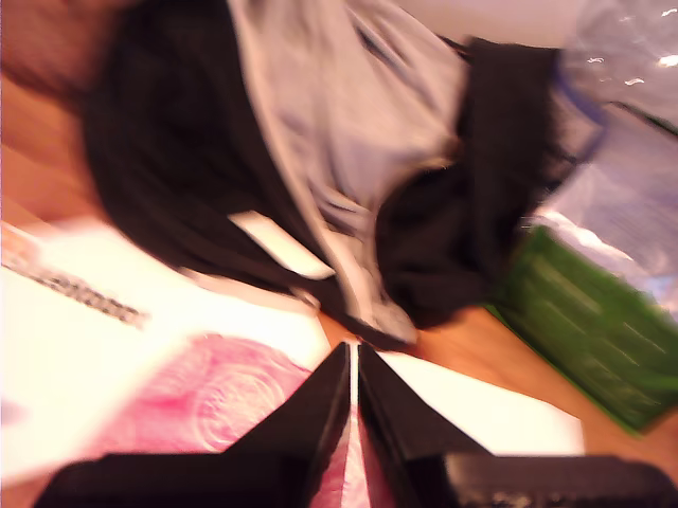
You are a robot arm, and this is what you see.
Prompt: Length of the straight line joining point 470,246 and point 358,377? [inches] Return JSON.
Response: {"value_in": 12.4}

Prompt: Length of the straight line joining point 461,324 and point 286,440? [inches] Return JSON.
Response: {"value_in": 16.1}

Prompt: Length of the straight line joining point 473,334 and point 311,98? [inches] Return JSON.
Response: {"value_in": 10.6}

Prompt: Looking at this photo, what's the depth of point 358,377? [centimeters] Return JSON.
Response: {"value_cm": 11.1}

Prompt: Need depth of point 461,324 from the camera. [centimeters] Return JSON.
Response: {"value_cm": 47.0}

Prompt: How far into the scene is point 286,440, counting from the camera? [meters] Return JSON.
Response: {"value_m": 0.081}

